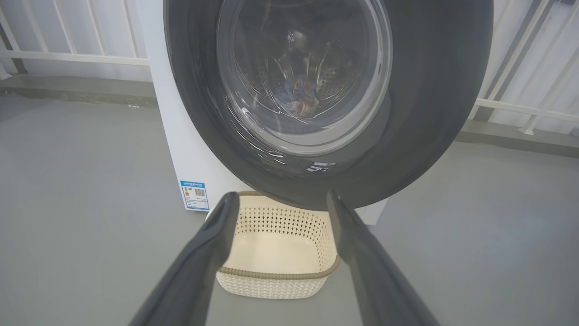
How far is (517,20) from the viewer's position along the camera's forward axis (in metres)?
1.06

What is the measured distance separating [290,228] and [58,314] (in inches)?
20.64

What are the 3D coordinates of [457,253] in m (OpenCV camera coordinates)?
(0.481, 0.270, 0.616)

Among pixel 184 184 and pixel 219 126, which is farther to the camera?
pixel 184 184

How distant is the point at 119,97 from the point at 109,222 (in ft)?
2.71

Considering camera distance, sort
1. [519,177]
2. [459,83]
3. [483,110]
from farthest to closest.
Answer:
[483,110]
[519,177]
[459,83]

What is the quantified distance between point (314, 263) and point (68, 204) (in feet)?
2.40

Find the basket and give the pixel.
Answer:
(276, 253)

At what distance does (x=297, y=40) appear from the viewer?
16.17 inches

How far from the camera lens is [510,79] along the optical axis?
1.22 meters

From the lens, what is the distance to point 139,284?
1.569 ft

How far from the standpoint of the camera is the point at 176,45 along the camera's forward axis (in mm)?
364

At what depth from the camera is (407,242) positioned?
63.4cm

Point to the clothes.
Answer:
[296,95]

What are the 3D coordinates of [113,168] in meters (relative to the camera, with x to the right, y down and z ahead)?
(-0.627, 0.031, 0.769)

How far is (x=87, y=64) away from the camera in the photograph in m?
1.19

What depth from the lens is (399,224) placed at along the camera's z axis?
68.9cm

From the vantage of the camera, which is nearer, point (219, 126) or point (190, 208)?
point (219, 126)

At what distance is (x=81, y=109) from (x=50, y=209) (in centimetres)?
76.1
